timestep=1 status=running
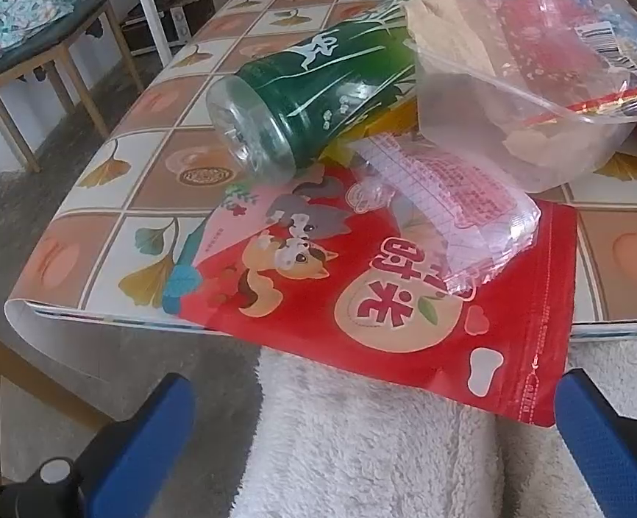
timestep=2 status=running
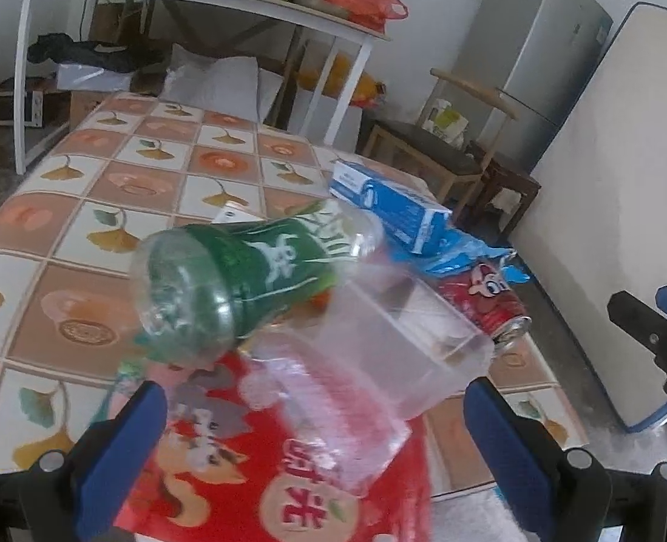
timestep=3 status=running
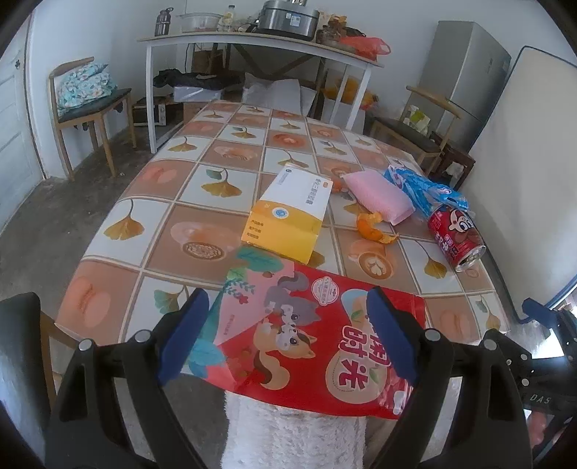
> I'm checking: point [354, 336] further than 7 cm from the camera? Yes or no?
yes
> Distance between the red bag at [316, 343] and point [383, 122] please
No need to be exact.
approx 135 cm
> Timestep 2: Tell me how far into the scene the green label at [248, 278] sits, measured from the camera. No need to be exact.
About 17 cm.
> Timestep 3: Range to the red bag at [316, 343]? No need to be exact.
About 16 cm.
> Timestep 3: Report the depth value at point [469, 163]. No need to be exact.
120 cm from the camera.
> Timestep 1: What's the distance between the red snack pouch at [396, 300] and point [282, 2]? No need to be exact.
Estimated: 53 cm.
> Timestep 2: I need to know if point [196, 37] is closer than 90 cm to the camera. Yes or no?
no
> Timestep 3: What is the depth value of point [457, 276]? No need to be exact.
Roughly 26 cm.
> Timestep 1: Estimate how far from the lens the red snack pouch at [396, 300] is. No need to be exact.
The red snack pouch at [396, 300] sits about 21 cm away.
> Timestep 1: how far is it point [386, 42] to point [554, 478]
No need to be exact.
I get 26 cm.
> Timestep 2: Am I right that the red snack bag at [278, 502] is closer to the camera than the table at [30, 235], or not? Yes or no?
yes
